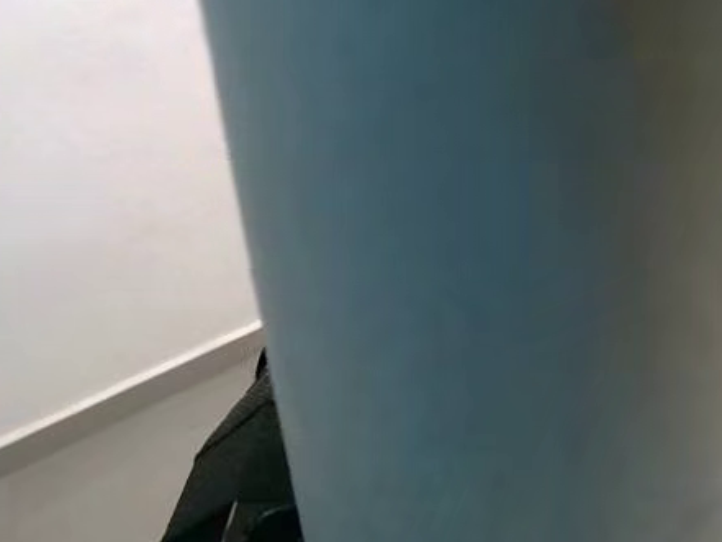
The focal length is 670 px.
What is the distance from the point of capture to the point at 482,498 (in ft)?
0.195

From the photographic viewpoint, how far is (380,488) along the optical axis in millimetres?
62

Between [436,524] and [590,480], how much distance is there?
0.048ft

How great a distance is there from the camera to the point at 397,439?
0.060m

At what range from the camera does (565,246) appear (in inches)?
2.04

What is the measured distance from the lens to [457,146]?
0.164 ft

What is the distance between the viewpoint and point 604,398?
5.6cm

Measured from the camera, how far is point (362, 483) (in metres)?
0.063

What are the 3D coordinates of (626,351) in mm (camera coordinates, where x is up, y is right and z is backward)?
(-7, 23, -54)

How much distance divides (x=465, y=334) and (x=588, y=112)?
21 millimetres

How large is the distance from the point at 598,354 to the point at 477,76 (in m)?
0.025

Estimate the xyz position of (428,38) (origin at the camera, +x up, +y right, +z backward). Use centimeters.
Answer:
(1.7, 0.5, -4.8)

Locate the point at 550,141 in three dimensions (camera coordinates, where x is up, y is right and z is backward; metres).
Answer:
(0.010, 0.015, -0.049)

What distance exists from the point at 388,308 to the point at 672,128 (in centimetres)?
2.7

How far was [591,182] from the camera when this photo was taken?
5.0 cm

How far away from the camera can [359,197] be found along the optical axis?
5.4 centimetres

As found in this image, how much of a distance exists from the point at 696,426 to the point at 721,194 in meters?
0.021
